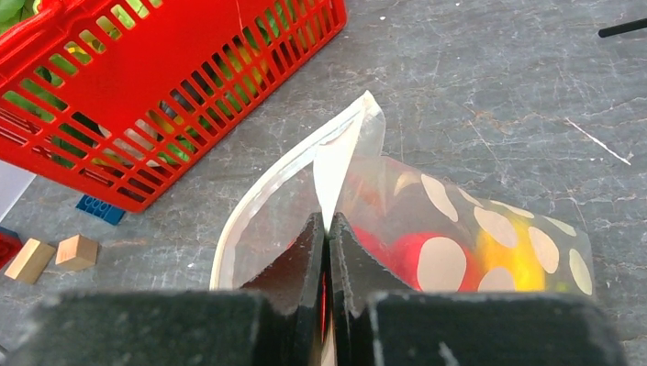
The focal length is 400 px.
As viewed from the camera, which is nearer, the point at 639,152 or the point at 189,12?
the point at 639,152

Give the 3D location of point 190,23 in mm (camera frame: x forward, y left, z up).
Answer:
(387, 130, 157)

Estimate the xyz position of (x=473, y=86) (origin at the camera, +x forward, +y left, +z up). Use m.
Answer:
(0.427, -0.163, 0.105)

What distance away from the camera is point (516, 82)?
41.1 cm

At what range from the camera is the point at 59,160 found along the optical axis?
39.9cm

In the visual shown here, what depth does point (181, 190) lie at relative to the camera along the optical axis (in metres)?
0.497

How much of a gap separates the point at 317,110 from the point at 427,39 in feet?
0.533

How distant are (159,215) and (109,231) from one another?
0.073 metres

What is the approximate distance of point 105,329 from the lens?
33 mm

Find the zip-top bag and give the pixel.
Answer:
[495,238]

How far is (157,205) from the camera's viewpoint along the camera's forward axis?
0.499m

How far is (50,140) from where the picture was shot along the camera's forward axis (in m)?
0.371

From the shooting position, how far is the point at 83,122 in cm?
39.0

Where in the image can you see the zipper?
(250, 196)

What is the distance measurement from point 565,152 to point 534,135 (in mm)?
32

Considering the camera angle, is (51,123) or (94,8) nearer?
(94,8)

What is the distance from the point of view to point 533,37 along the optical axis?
433 millimetres

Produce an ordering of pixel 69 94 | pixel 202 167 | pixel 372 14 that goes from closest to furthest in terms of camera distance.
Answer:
pixel 69 94, pixel 202 167, pixel 372 14

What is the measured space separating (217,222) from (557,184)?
0.347m
